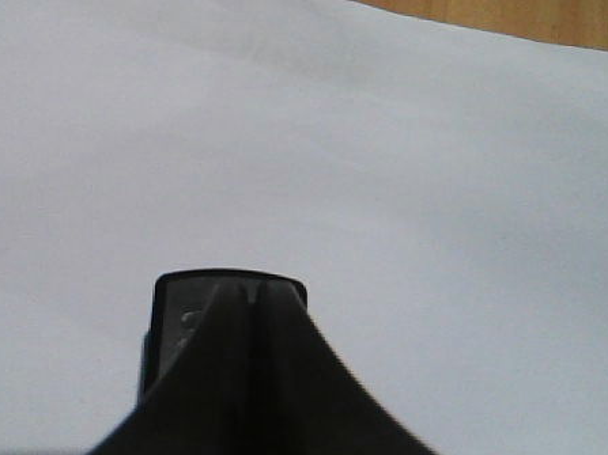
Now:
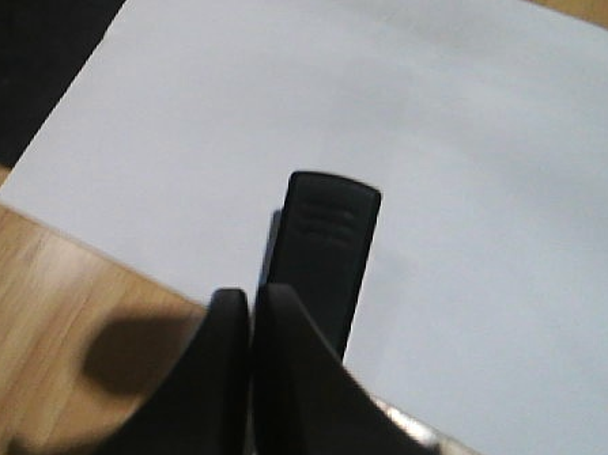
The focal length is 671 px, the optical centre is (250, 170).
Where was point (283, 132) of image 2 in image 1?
[131, 230]
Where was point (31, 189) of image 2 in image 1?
out of view
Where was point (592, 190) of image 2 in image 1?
[580, 245]
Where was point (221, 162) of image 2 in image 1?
[34, 294]
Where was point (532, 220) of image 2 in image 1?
[517, 302]
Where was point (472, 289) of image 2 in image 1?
[465, 429]
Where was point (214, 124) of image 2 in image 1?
[17, 235]
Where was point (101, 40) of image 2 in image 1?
out of view
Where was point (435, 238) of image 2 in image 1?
[391, 355]
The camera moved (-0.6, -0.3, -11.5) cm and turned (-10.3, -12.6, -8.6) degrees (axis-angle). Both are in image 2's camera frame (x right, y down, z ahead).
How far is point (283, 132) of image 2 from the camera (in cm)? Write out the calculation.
Same point in image 1: (131, 230)
Lens distortion: small
With the camera's turn undone = (131, 230) rotated by (10.3, 12.6, 8.6) degrees = (281, 102)
Disparity in y = 102 - 132 = -30 px
Pixels from centre = 102 - 170 = -68 px
Depth = (focal length * move down - pixels from centre * move ahead) / disparity = (671 * (-0.3) - (-68) * (-11.5)) / (-30) = (-201.3 - 782) / (-30) = -983.3 / (-30) = 32.8 cm
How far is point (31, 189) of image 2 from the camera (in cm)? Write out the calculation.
Same point in image 1: out of view, so can't triangulate
Estimated depth ≈ 33.6 cm
